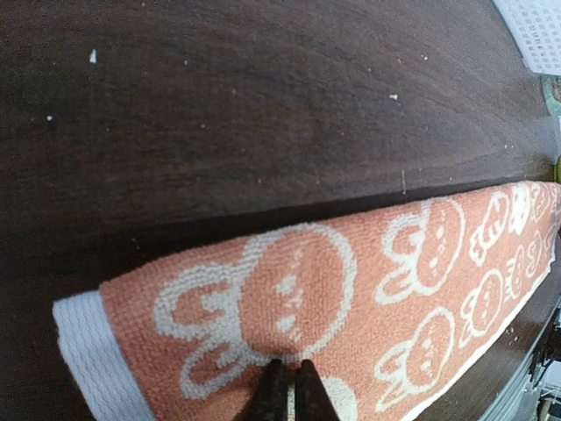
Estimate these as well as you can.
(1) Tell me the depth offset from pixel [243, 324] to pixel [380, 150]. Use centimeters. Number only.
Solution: 4.2
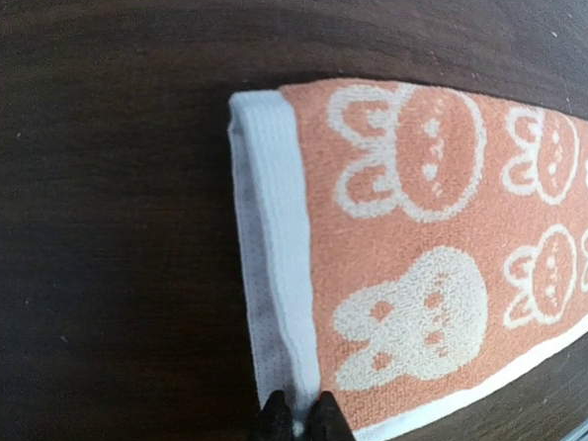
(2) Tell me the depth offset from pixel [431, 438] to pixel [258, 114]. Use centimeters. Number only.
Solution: -3.9
